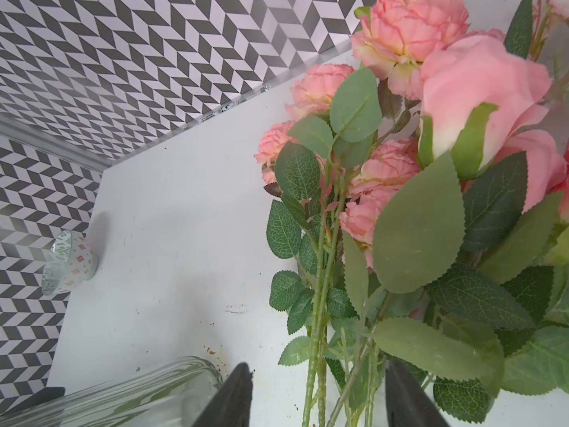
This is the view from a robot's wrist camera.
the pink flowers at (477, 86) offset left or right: Right by 82 mm.
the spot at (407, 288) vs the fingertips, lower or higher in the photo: Higher.
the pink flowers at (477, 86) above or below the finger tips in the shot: Above.
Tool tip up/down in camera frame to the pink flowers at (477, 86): Up.
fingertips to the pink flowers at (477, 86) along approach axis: 76 mm.
